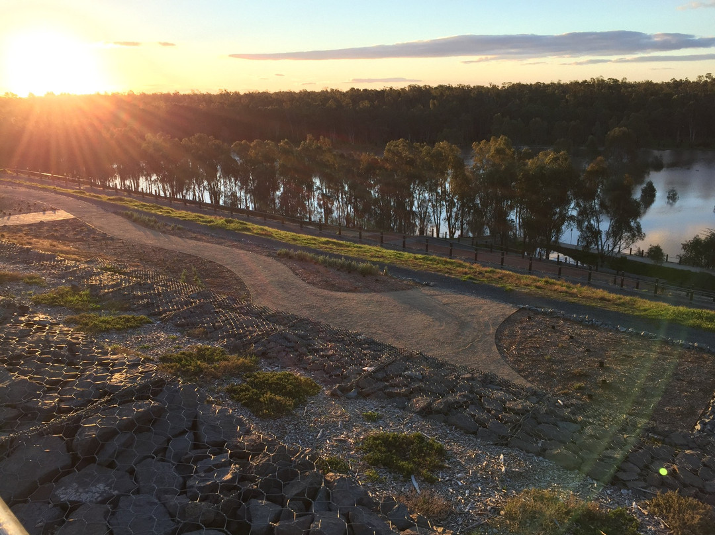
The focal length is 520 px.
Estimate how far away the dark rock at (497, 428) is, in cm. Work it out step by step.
Endpoints: (489, 422), (509, 435)
True size ≈ 36.8 cm
Apparent size = √((509 - 489)² + (435 - 422)²) = 24 px
Distance from the camera = focal length × true size / apparent size = 520 × 36.8 / 24 = 797.3 cm
